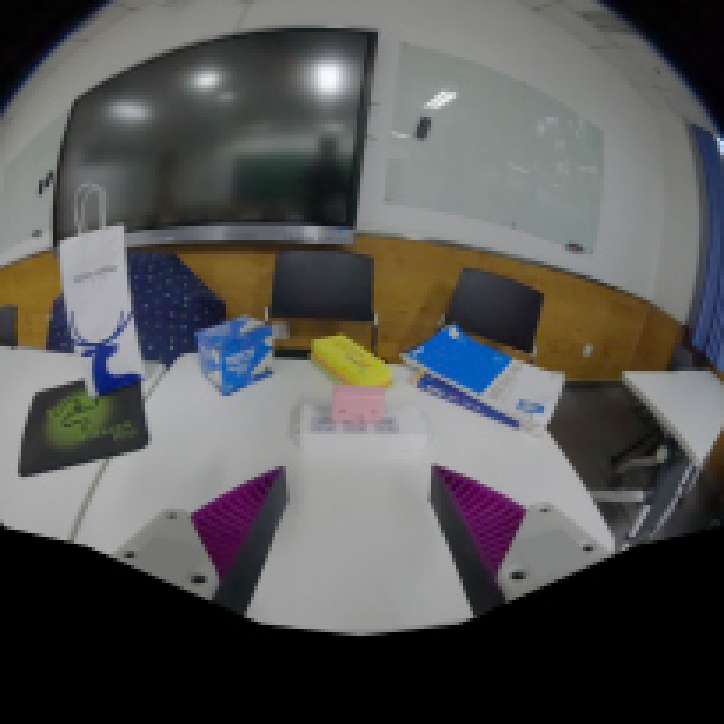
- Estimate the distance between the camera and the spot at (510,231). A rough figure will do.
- Close to 149 cm.
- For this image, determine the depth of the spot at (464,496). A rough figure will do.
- Approximately 12 cm.
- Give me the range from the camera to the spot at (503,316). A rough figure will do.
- The depth is 130 cm.
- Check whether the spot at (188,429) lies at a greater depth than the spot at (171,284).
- no
